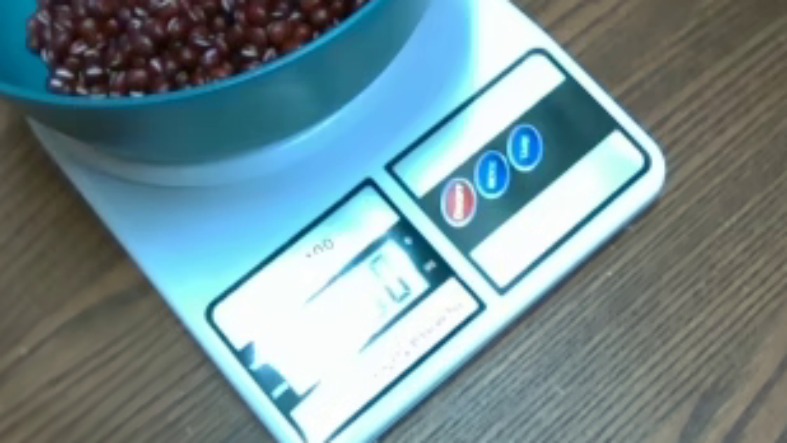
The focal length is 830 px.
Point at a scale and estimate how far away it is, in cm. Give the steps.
Position in the image: (345, 253)
Edge pixels: (173, 308), (526, 15)
Apparent span = sqrt((526 - 173)^2 + (308 - 15)^2) = 459 px
Physical span ≈ 15.1 cm
Depth = focal length * physical span / apparent span = 830 * 15.1 / 459 = 27.3 cm
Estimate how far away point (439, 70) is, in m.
0.273
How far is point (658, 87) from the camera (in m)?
0.290
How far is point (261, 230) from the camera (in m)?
0.261
